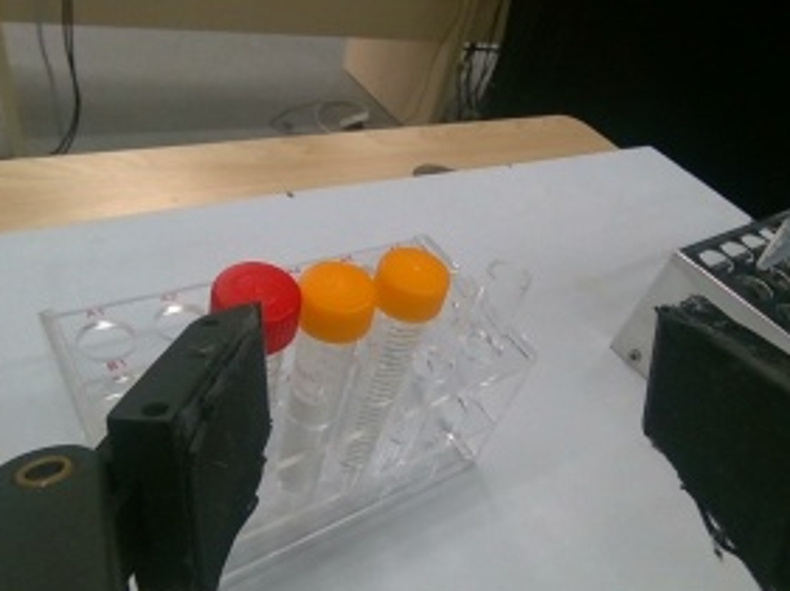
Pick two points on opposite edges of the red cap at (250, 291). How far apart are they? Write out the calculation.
Actual size: about 2.1 cm
Edges: (224, 272), (296, 326)
Apparent size = sqrt((296 - 224)^2 + (326 - 272)^2) = 90 px
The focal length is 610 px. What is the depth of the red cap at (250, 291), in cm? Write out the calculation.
Distance = focal length * actual size / apparent size = 610 * 2.1 / 90 = 14.2 cm
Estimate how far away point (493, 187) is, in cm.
47.1
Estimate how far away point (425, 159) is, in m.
0.522
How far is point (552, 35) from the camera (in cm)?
138.4
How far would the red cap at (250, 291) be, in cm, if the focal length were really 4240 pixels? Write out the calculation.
Distance = focal length * actual size / apparent size = 4240 * 2.1 / 90 = 98.9 cm
